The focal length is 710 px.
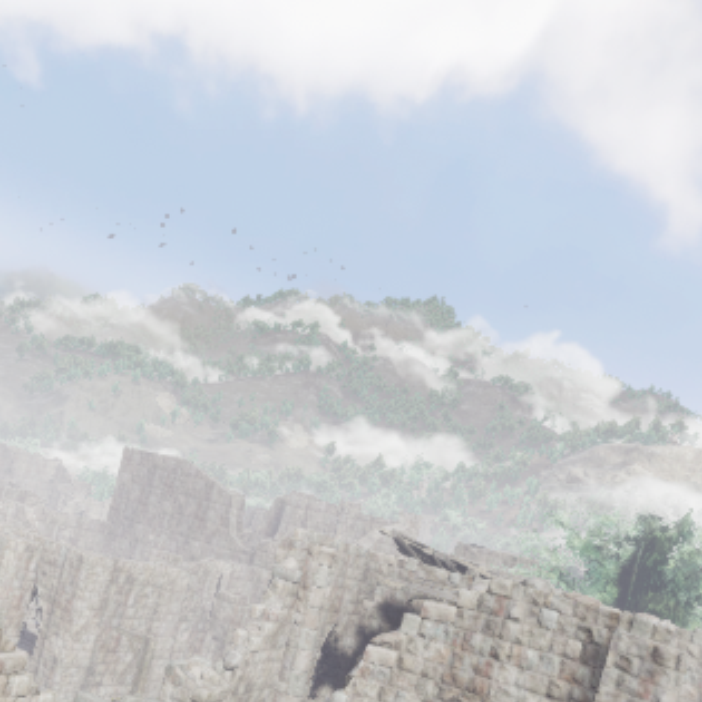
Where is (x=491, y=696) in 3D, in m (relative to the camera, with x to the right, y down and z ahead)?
(2.94, 7.39, 14.55)

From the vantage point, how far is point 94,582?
2492 centimetres

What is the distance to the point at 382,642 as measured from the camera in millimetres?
15639

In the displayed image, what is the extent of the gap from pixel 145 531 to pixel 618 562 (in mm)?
31428

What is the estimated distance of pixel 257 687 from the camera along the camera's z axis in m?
19.3

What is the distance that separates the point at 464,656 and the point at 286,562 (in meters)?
7.47

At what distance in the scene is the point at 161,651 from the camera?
28.2 metres

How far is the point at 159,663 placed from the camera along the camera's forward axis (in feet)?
92.2

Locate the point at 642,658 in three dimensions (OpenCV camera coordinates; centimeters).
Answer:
(546, 597, 1367)

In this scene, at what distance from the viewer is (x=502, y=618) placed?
15050mm

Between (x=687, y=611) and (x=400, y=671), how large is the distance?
19896mm

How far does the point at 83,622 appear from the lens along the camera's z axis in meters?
24.5

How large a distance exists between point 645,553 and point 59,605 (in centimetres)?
2713

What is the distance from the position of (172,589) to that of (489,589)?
702 inches

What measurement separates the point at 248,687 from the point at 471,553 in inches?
1057

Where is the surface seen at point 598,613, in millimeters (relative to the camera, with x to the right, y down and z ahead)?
(4887, 5440, 14519)

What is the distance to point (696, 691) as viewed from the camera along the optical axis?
21.8 meters

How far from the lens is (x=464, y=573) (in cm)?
2748
